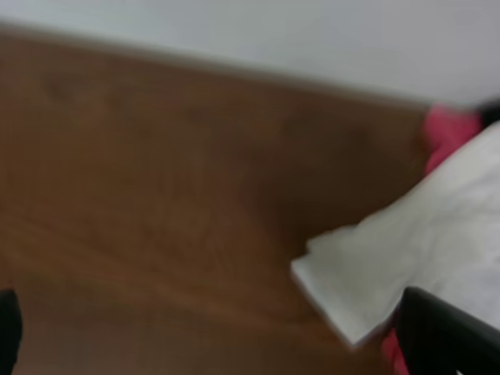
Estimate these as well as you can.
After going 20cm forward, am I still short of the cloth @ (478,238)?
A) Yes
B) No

A)

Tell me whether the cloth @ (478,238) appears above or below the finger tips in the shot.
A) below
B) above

B)

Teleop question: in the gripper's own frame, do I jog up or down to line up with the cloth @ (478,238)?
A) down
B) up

A)

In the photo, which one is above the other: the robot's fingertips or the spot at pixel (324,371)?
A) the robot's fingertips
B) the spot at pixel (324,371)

A)

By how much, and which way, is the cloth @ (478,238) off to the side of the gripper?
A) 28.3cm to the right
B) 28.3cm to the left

A)

